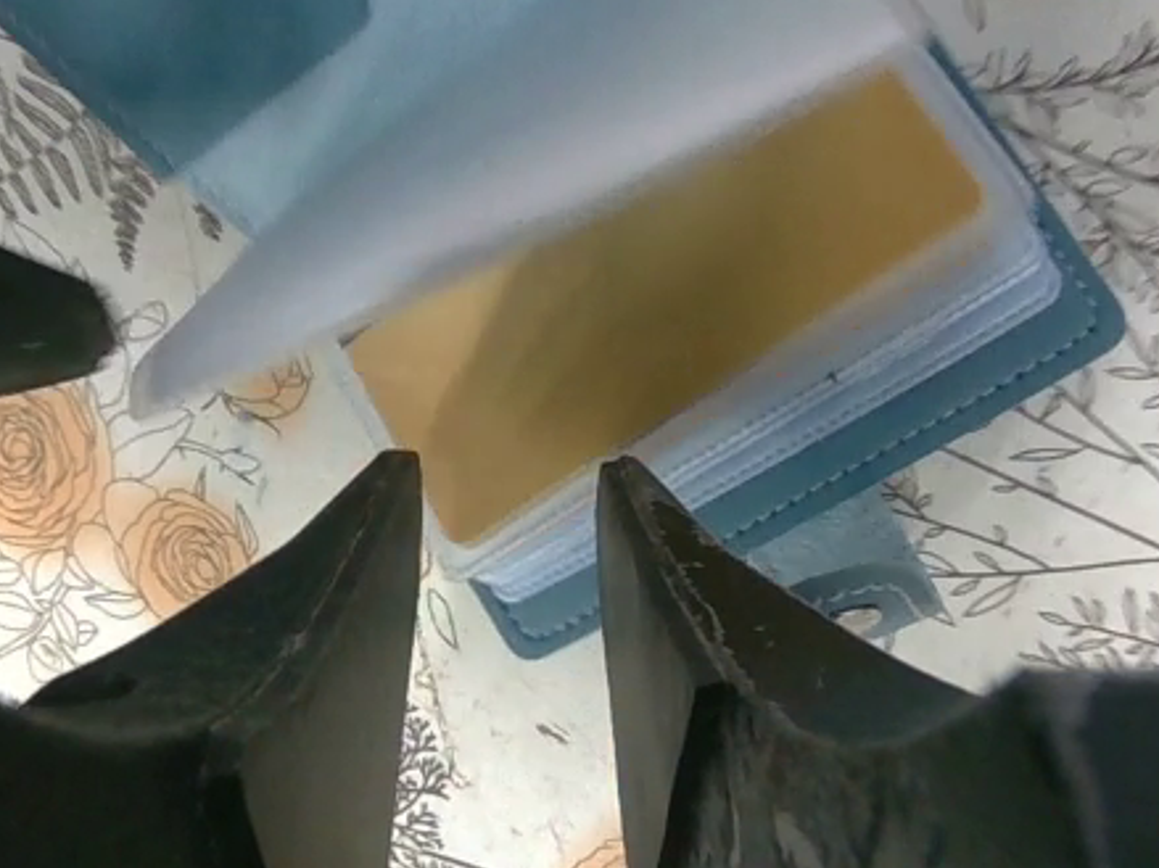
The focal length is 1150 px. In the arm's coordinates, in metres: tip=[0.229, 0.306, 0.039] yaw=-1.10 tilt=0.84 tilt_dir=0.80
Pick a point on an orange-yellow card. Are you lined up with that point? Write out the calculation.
Orange-yellow card: pixel (677, 291)
Where the gripper would land, going straight down: (521, 474)
Gap right in the picture ≈ 0.022 m
Gap up in the picture ≈ 0.025 m
Picture right, in the arm's axes = (cos(yaw), sin(yaw)) = (cos(-1.10), sin(-1.10)) = (0.454, -0.891)
Picture up, in the arm's axes = (-sin(yaw), cos(yaw)) = (0.891, 0.454)
Move = gap right · picture right + gap up · picture up = 0.022 · (0.454, -0.891) + 0.025 · (0.891, 0.454) = (0.032, -0.008) m
Target = tip + move = (0.229, 0.306) + (0.032, -0.008) = (0.261, 0.298) m
Distance to move = √(0.032² + (-0.008)²) = 0.033 m
Lined up (within 0.02 m)? 0.033 ≥ 0.02, so no
